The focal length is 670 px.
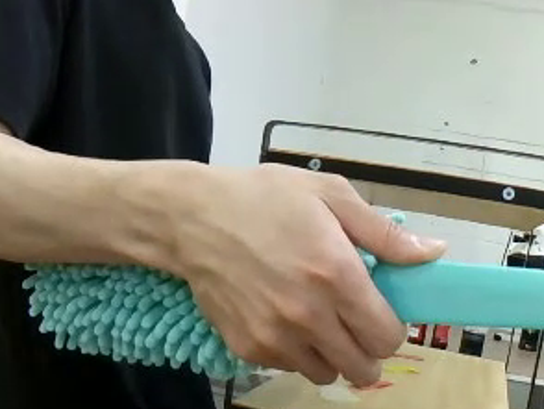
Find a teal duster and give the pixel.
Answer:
(108,309)

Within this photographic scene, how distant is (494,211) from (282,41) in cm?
333.2

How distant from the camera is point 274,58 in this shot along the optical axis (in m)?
3.547

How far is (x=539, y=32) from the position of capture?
3.882m

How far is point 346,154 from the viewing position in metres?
0.443

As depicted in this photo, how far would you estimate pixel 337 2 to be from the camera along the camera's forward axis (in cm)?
422.2

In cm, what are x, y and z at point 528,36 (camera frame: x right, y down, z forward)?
(155.9, -108.5, 389.9)

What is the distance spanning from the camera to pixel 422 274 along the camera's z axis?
29.6 cm

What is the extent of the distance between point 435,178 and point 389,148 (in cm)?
3.6

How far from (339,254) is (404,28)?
13.356ft

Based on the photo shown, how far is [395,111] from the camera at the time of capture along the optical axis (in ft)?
13.300

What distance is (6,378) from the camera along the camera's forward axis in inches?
23.37

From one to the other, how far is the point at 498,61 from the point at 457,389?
12.159ft

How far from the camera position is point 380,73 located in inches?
161.65

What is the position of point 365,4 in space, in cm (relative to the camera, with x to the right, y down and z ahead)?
(57.7, -129.5, 418.1)
